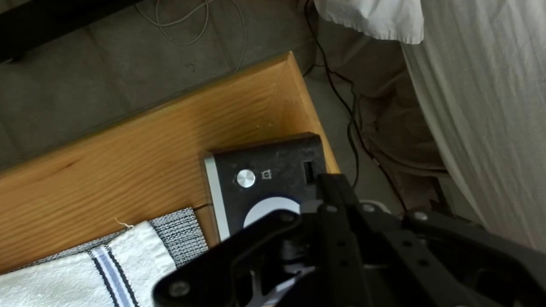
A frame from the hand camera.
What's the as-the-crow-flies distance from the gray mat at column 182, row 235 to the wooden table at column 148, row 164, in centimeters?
about 6.1 cm
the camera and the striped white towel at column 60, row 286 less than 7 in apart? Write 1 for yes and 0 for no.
0
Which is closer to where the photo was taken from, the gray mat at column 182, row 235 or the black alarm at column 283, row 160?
the black alarm
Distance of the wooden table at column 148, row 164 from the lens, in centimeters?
about 24.2 cm
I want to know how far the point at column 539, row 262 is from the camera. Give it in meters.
about 0.094 m
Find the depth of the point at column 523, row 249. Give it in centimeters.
about 10.0 cm
